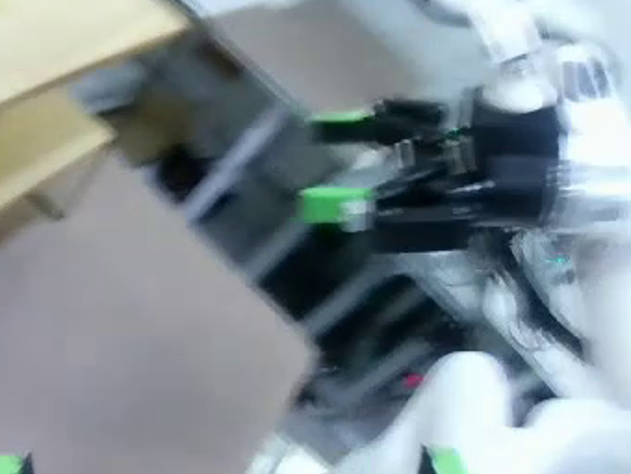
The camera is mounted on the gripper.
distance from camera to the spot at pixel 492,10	0.393 metres.
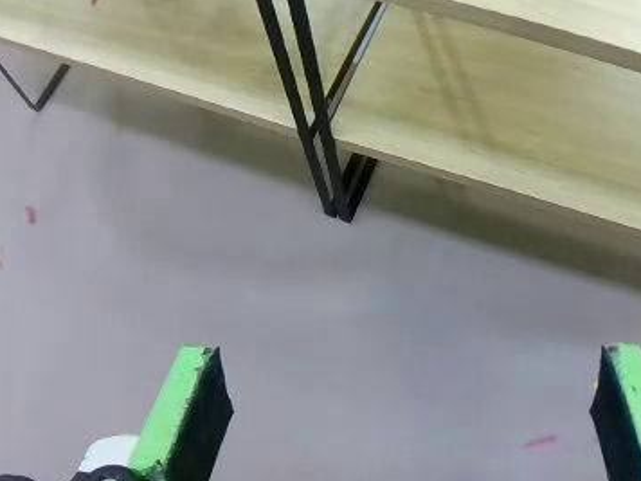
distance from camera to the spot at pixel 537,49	0.494 metres.
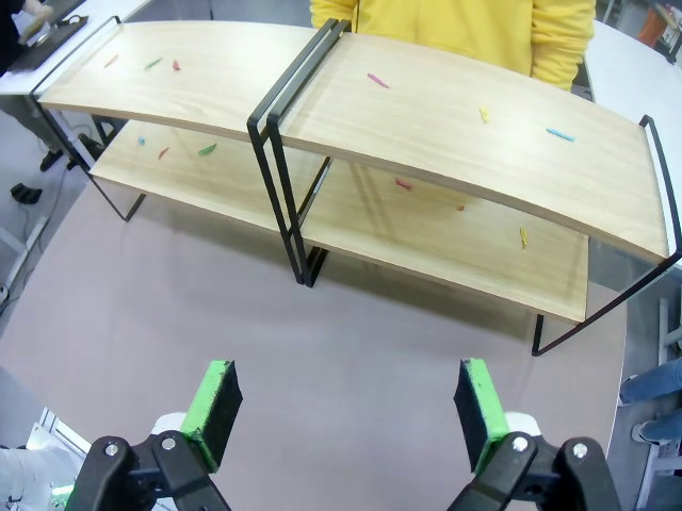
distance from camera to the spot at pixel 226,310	0.620 metres.
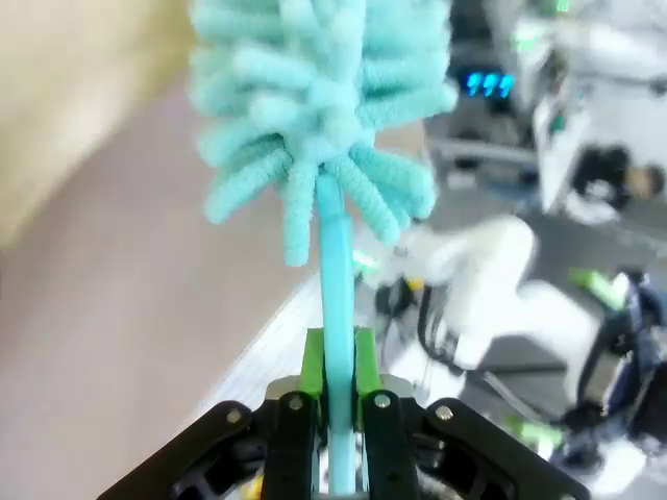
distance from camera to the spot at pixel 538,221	3.205 metres.
